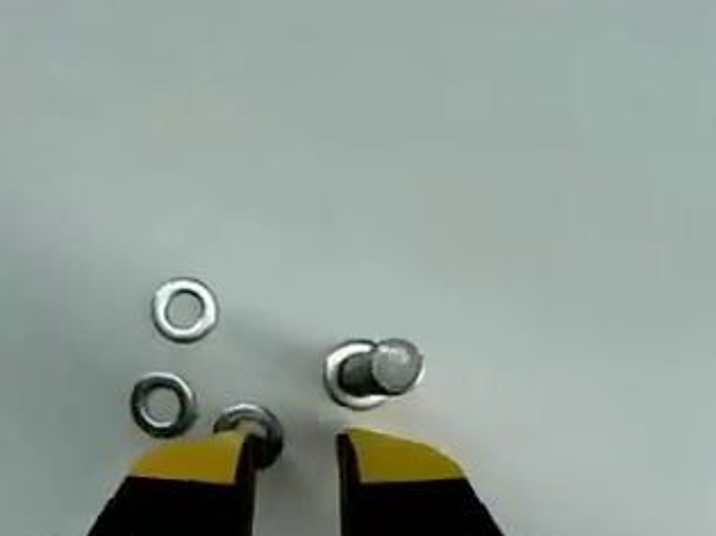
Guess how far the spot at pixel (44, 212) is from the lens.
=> The camera is 13.6 cm from the spot at pixel (44, 212).
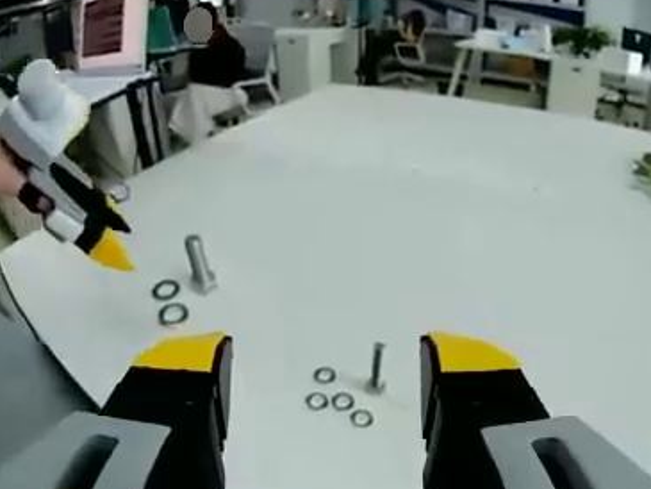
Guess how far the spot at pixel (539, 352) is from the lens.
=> The camera is 32.0 cm from the spot at pixel (539, 352).
